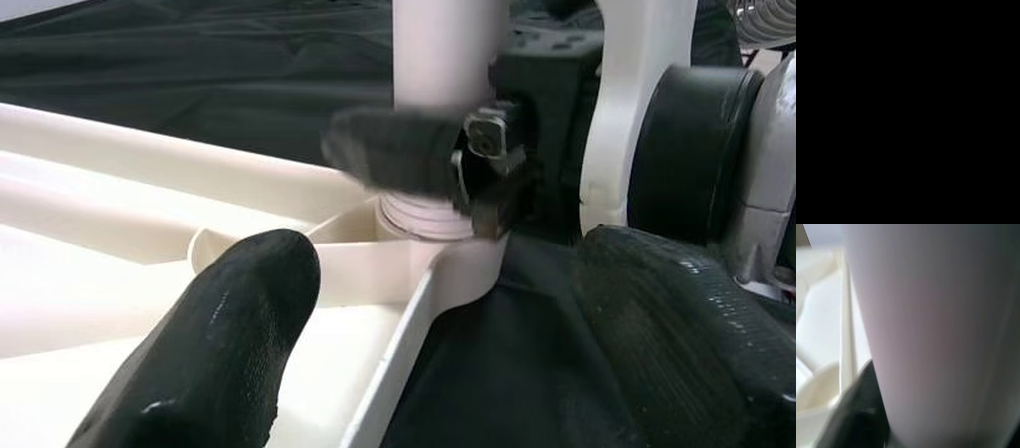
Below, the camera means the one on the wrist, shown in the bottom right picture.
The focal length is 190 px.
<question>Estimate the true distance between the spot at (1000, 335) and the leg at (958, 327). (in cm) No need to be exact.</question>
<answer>About 1 centimeter</answer>
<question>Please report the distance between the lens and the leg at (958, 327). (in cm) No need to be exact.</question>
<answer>About 4 centimeters</answer>
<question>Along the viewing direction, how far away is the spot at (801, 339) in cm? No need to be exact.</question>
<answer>About 20 centimeters</answer>
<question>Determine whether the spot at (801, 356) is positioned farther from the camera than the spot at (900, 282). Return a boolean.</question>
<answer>True</answer>
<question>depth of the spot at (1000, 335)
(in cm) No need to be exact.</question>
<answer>About 4 centimeters</answer>
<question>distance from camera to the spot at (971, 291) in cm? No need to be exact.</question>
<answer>About 4 centimeters</answer>
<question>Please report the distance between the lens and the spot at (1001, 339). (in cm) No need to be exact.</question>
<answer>About 5 centimeters</answer>
